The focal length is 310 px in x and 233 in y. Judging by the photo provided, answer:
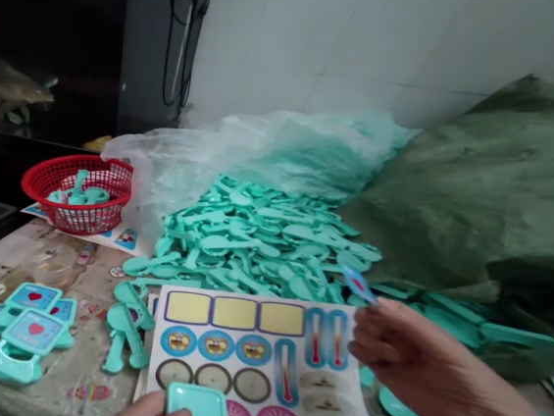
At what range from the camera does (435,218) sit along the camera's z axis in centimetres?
56.7

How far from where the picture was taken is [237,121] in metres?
0.536

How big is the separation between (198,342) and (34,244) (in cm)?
32.2

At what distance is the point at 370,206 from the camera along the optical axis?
66.1 centimetres

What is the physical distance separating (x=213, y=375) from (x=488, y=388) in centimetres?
20.4

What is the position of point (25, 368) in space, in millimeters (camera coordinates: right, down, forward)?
(-231, 210, 230)

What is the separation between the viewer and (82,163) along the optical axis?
461 mm

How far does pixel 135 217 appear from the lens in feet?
1.537

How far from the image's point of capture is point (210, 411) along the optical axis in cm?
27.2

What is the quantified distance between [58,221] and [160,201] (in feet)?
0.631

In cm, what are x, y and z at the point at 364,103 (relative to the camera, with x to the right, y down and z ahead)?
(24.2, -44.1, 116.7)

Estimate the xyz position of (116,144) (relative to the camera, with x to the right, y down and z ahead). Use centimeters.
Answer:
(-23.8, -13.3, 42.5)

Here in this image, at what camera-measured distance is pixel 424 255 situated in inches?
21.30

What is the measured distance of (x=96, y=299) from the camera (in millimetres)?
356

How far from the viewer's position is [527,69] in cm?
179.6

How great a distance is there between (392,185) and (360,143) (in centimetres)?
12.0

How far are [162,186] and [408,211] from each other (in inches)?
15.24
